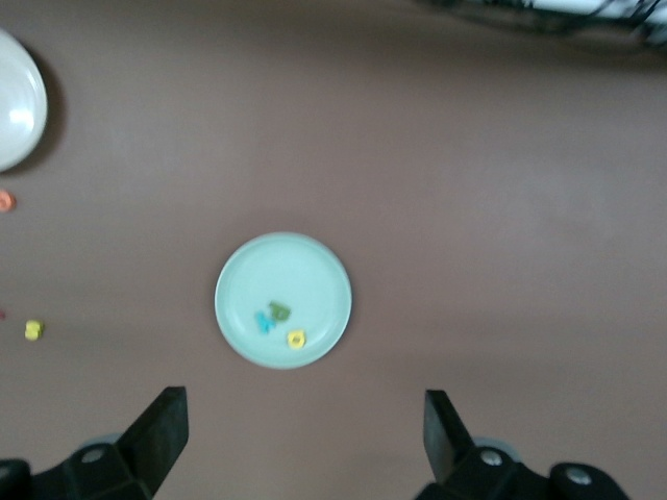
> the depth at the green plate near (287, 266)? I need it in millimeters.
Estimated at 601mm.
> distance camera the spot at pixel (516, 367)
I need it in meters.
Depth: 0.638m.
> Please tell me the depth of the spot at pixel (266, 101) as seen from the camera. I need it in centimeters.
Roughly 58.5cm.
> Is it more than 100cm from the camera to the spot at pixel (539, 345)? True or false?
false
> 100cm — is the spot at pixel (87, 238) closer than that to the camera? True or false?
true
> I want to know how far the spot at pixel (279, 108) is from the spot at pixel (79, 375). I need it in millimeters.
Around 506mm, point to point.
